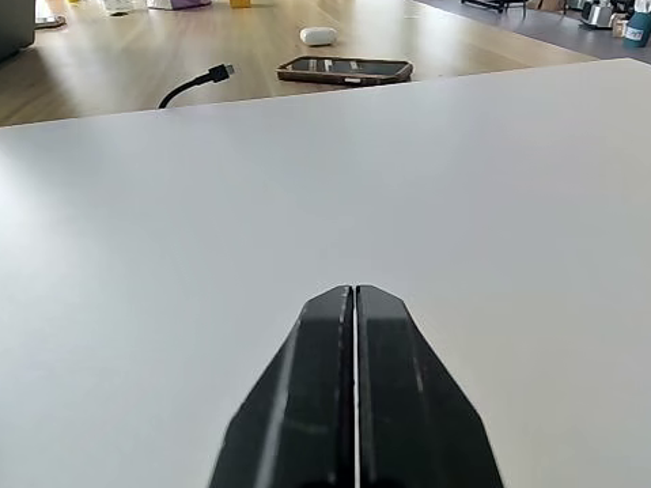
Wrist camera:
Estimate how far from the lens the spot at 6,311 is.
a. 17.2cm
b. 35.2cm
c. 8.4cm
a.
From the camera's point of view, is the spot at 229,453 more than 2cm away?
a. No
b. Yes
b.
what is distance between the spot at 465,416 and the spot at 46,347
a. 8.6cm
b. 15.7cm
b.
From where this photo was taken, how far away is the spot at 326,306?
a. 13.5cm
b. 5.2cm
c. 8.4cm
c.
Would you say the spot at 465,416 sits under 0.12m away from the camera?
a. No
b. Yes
b.
